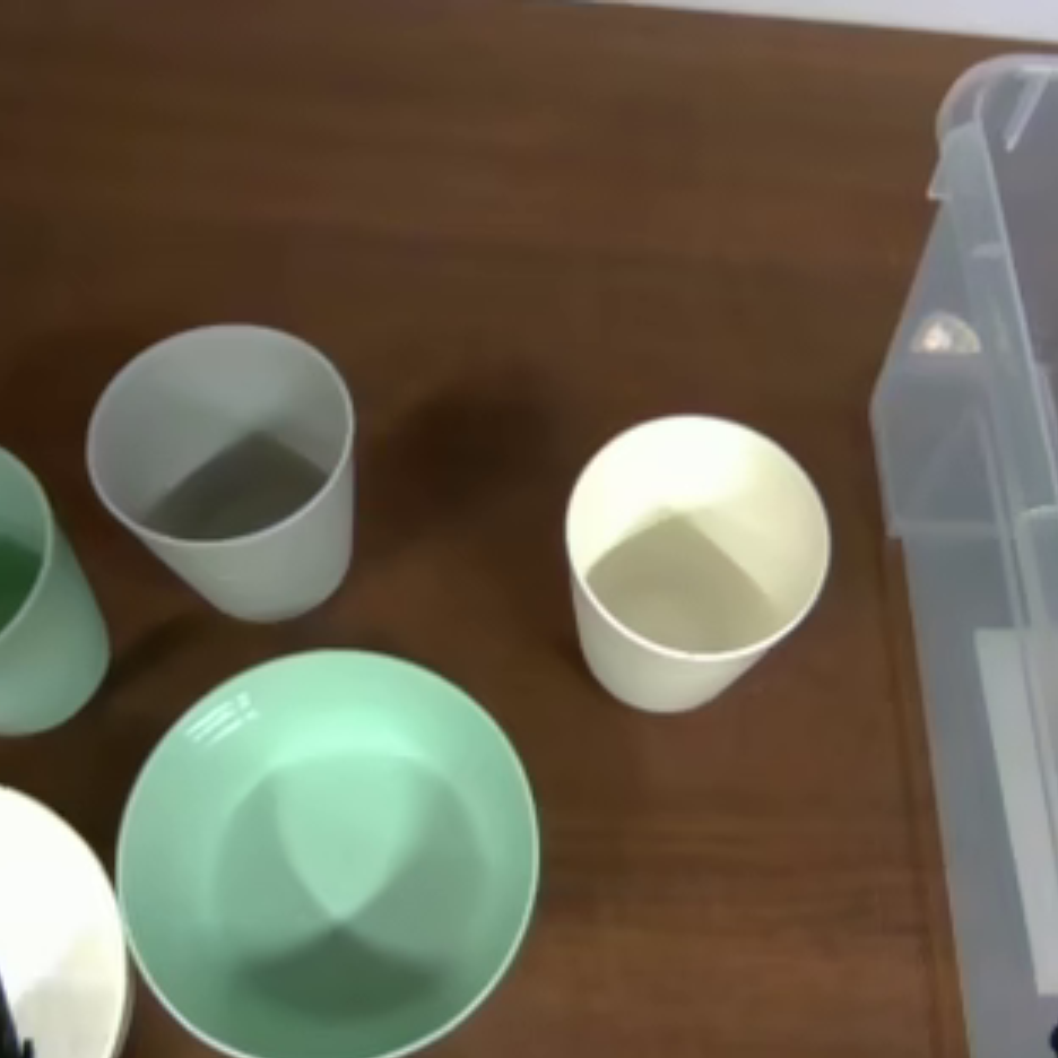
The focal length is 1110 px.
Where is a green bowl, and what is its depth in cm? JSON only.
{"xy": [330, 856], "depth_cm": 35.8}
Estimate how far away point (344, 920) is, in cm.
35.0
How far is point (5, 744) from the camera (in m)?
0.371
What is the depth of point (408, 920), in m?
0.351
